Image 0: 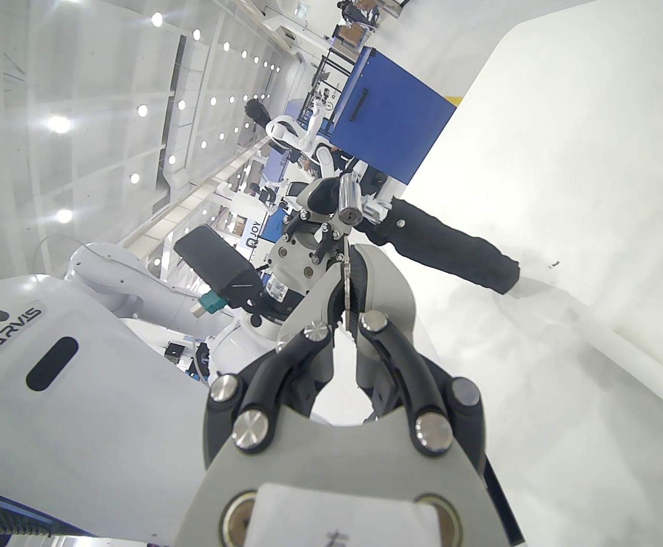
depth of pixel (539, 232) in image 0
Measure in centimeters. Measured from the camera, pixel (539, 232) in image 0 is 32.6 centimetres away.
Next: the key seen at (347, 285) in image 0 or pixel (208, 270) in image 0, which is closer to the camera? Measured from the camera, the closer of the key seen at (347, 285) in image 0 and pixel (208, 270) in image 0 is the key seen at (347, 285) in image 0.
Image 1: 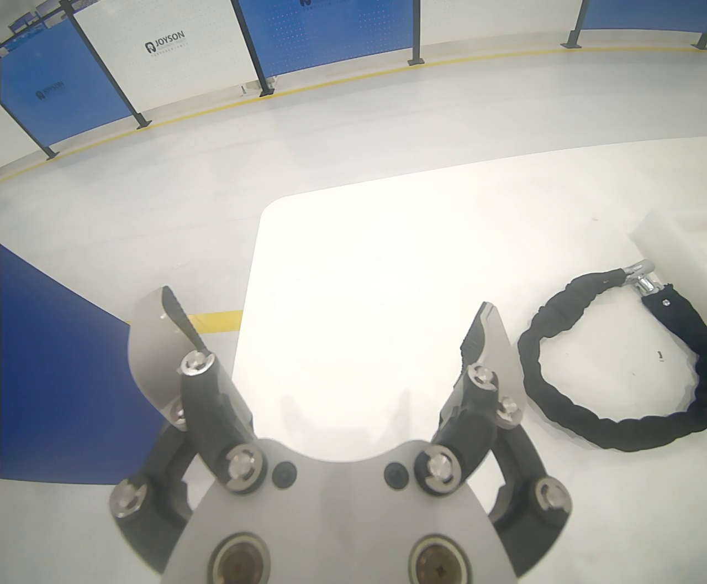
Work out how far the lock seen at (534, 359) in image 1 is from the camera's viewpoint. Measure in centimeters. From where the picture was taken, the lock seen at (534, 359) in image 1 is about 26.5 centimetres away.
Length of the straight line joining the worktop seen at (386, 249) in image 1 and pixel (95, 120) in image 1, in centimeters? As the crow flies, the worktop seen at (386, 249) in image 1 to pixel (95, 120) in image 1 is 414.7 centimetres.
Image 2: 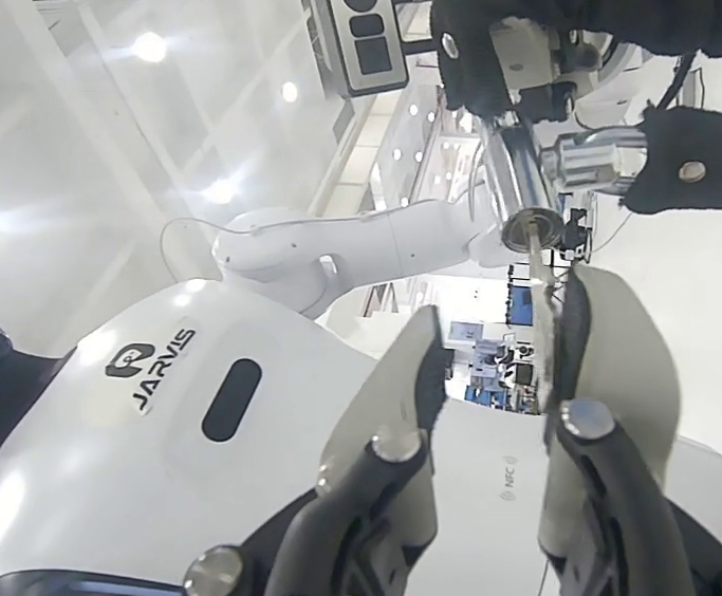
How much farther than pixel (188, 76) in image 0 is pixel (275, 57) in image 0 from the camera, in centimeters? Taking pixel (188, 76) in image 0 as the reference, pixel (275, 57) in image 0 is farther away by 163.3 centimetres.
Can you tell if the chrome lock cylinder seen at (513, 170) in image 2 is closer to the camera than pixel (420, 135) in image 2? yes
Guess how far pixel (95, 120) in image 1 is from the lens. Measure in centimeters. Pixel (95, 120) in image 1 is at a depth of 273.0 centimetres.
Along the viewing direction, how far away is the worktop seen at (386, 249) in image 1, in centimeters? Measured from the camera, the worktop seen at (386, 249) in image 1 is 40.2 centimetres away.
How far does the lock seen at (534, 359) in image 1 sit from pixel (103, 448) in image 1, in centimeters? Pixel (103, 448) in image 1 and the lock seen at (534, 359) in image 1 sit about 96.4 centimetres from each other.
